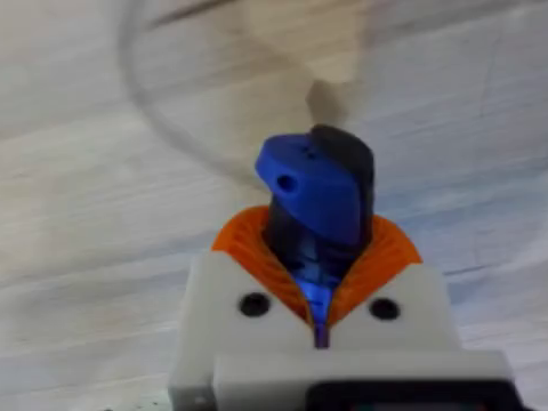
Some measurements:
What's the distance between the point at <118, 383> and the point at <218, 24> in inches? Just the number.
10.6
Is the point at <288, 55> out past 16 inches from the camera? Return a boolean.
False
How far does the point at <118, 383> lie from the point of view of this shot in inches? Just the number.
12.9
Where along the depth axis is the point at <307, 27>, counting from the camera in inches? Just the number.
8.0
